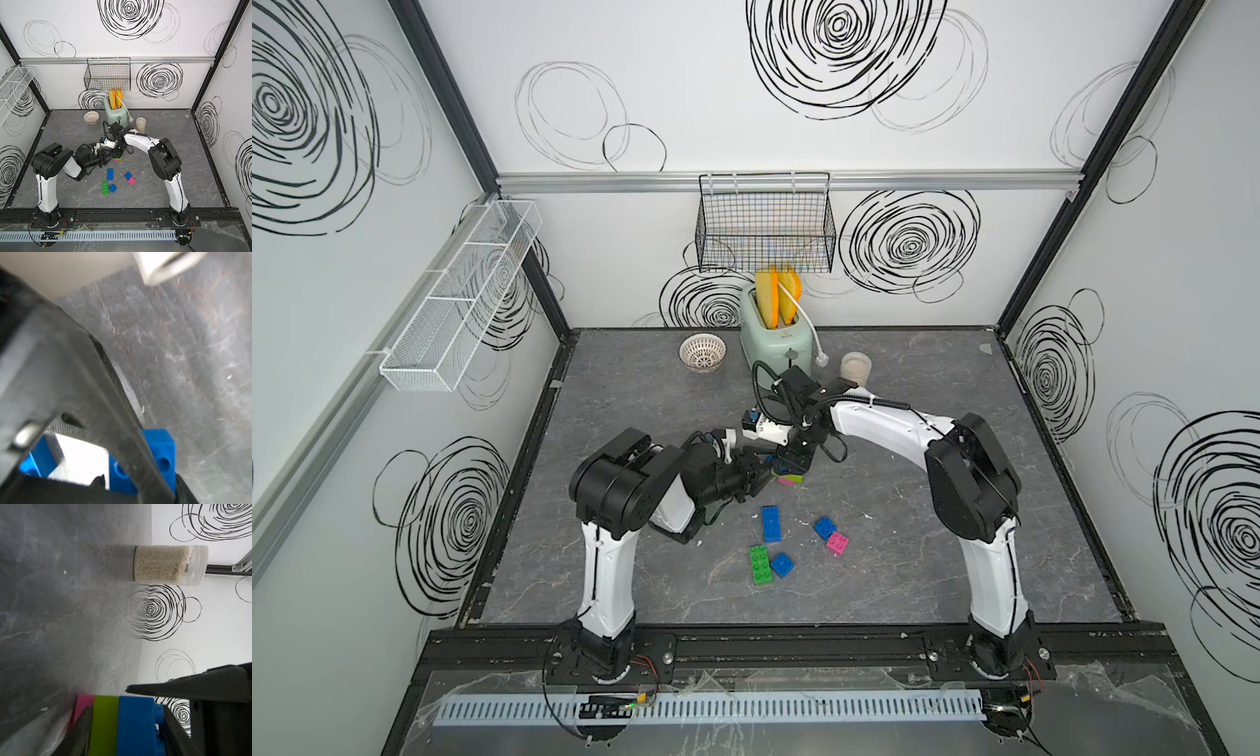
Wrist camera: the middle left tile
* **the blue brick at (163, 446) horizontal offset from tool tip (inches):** 0.5 to the right
